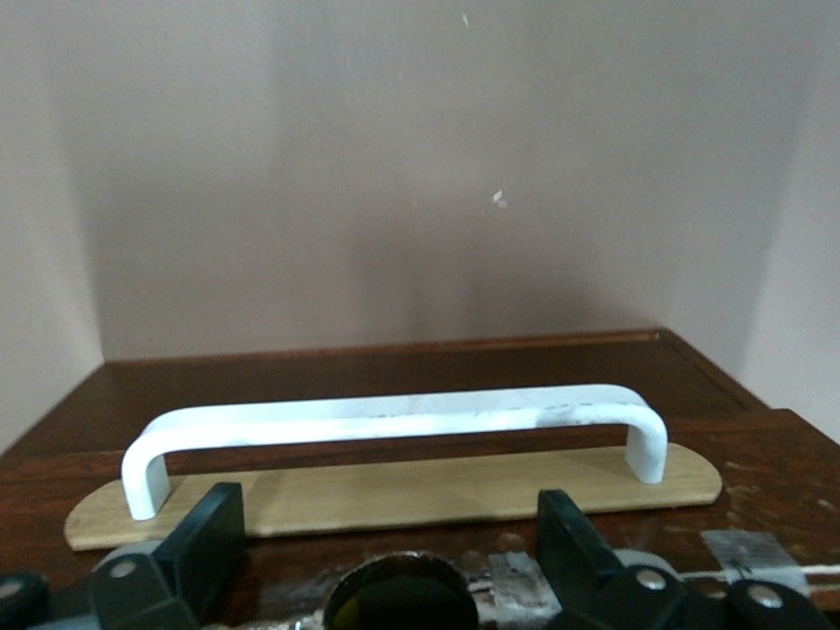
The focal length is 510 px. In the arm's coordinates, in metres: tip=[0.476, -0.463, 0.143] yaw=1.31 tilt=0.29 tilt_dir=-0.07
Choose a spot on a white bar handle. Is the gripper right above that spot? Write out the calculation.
White bar handle: at (395, 414)
Spot straight below the gripper: (392, 512)
Gap right in the picture ≈ 0.003 m
Gap up in the picture ≈ 0.037 m
Picture right, in the arm's axes = (cos(yaw), sin(yaw)) = (cos(1.31), sin(1.31)) = (0.258, 0.966)
Picture up, in the arm's axes = (-sin(yaw), cos(yaw)) = (-0.966, 0.258)
Move = gap right × picture right + gap up × picture up = 0.003 × (0.258, 0.966) + 0.037 × (-0.966, 0.258) = (-0.035, 0.012) m
Goal = tip + move = (0.476, -0.463) + (-0.035, 0.012) = (0.441, -0.451) m
Length of the move = √((-0.035)² + 0.012²) = 0.037 m
Lined up (within 0.02 m)? 0.037 ≥ 0.02, so no
